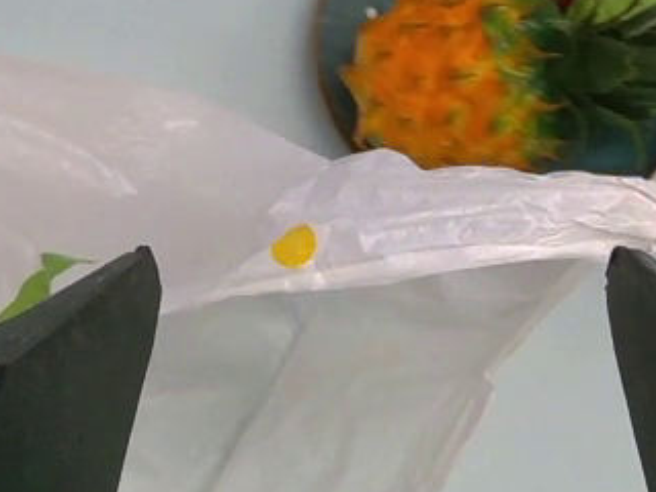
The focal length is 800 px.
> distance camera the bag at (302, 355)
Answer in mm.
435 millimetres.
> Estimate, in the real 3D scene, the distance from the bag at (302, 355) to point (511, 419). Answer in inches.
Straight line: 4.6 inches.
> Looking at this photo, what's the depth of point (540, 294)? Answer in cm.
43.4 centimetres.
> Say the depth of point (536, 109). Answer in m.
It's roughly 0.341 metres from the lens.
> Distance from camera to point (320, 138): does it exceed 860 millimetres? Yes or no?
no
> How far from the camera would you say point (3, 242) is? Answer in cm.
Close to 29.3 centimetres.
